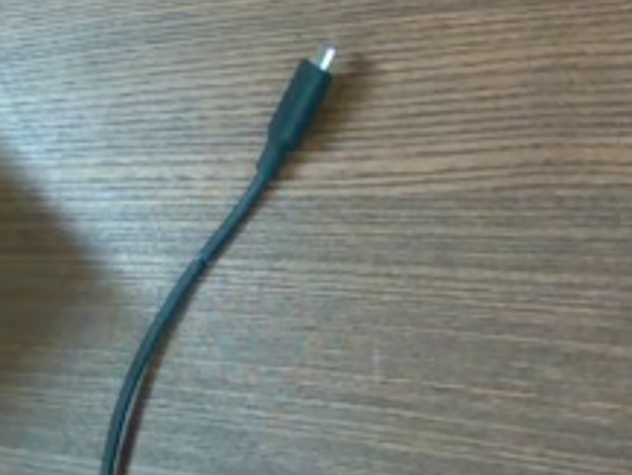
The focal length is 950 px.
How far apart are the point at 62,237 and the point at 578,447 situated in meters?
0.164

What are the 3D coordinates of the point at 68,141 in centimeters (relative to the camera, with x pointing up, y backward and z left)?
(3.2, -30.5, 8.2)

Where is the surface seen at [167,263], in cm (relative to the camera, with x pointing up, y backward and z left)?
(-0.8, -28.8, 4.6)

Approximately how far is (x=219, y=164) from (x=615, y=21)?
0.372 feet

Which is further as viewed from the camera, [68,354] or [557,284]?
[68,354]

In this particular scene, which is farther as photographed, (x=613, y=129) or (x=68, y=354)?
(x=68, y=354)

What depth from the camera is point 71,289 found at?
0.296m

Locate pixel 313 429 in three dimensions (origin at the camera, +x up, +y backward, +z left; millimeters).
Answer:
(-54, -267, 2)

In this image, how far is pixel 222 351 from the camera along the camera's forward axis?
10.98 inches

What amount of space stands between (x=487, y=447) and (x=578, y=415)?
2.3 centimetres

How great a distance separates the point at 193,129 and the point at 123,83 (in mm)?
31

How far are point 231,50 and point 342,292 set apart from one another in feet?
0.272

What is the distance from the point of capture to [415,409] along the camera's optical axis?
261mm

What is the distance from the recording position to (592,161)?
0.257 m

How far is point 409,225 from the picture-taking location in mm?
268

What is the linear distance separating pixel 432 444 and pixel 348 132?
89 mm

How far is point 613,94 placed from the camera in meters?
0.258

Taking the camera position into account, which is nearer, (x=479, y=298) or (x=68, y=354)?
(x=479, y=298)

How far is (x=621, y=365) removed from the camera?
0.248 metres

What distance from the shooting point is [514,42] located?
267 millimetres

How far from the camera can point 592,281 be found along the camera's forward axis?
253mm
